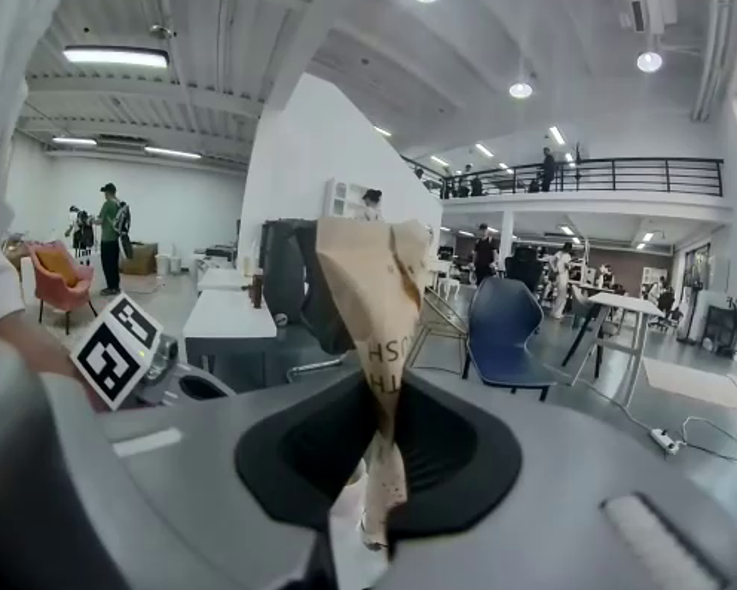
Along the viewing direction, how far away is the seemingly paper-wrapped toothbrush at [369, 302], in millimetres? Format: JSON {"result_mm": 95}
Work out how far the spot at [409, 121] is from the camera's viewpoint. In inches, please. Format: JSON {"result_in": 239.0}
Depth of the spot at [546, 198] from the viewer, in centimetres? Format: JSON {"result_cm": 401.3}
